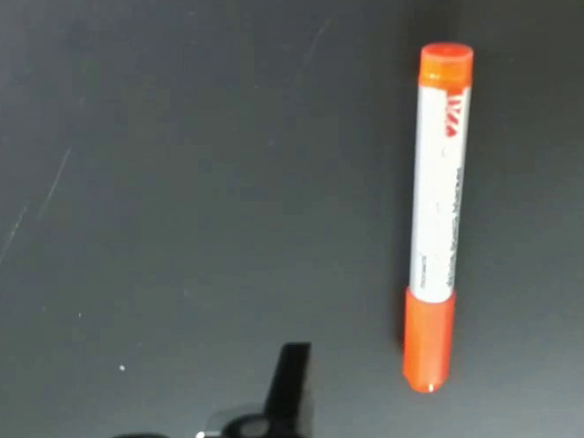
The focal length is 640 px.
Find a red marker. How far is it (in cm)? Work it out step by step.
Pixel: (439, 197)
Edges: (412, 216), (459, 219)
Size in pixels = √((459 - 412)² + (219 - 216)²) = 47 px
Physical size ≈ 1.7 cm
Distance = focal length × physical size / size in pixels = 640 × 1.7 / 47 = 23.1 cm
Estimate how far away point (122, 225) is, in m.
0.234
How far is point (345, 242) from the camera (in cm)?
24.8
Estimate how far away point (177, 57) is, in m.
0.201
